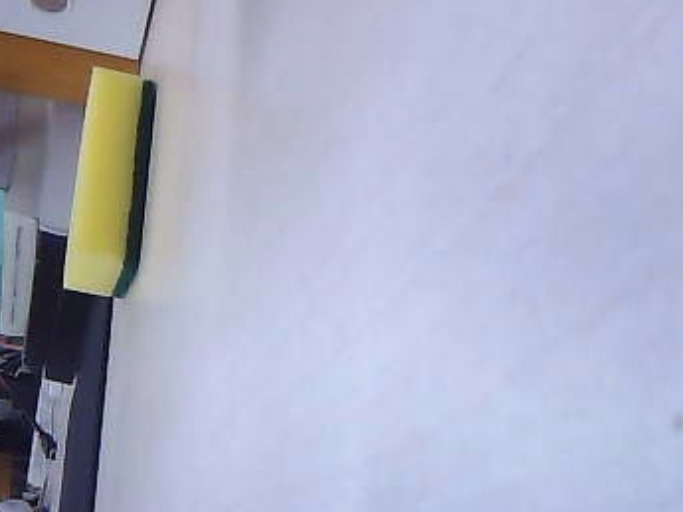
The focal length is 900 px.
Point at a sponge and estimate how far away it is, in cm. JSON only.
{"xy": [111, 190], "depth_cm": 45.6}
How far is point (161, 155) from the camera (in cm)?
42.0
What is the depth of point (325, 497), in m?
0.139
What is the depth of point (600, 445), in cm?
7.4
